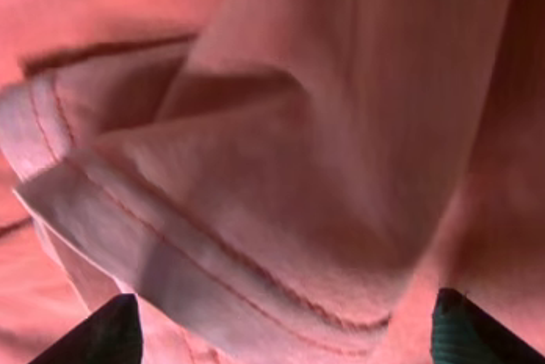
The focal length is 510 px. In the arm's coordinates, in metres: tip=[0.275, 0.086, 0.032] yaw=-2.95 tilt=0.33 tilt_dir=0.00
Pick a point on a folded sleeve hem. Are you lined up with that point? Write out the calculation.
Folded sleeve hem: at (210, 258)
Going straight down, the gripper lands at: (283, 332)
Offset right in the picture ~ -0.016 m
Offset up in the picture ~ 0.011 m
Picture right, in the arm's axes = (cos(yaw), sin(yaw)) = (cos(-2.95), sin(-2.95)) = (-0.982, -0.190)
Picture up, in the arm's axes = (-sin(yaw), cos(yaw)) = (0.190, -0.982)
Move = offset right * picture right + offset up * picture up = -0.016 * (-0.982, -0.190) + 0.011 * (0.190, -0.982) = (0.018, -0.008) m
New position = tip + move = (0.275, 0.086) + (0.018, -0.008) = (0.293, 0.078) m
Length of the move = sqrt(0.018**2 + (-0.008)**2) = 0.01970 m
Lined up (within 0.02 m)? 0.01970 < 0.02, so yes
